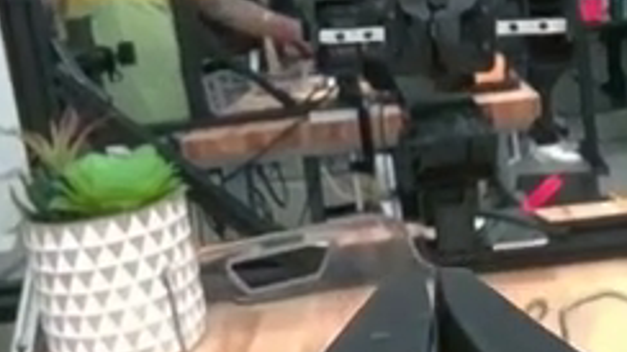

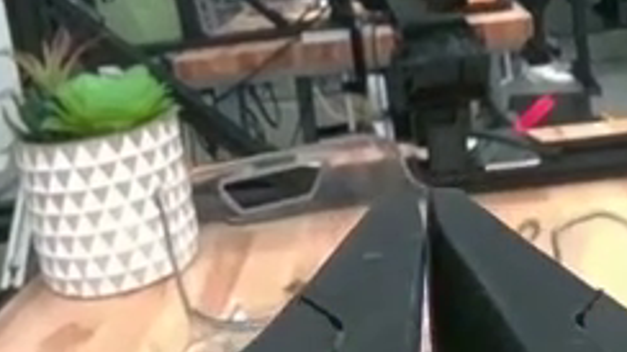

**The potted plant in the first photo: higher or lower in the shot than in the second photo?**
Lower.

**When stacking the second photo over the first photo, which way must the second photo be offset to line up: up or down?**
Down.

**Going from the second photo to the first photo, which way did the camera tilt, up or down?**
Up.

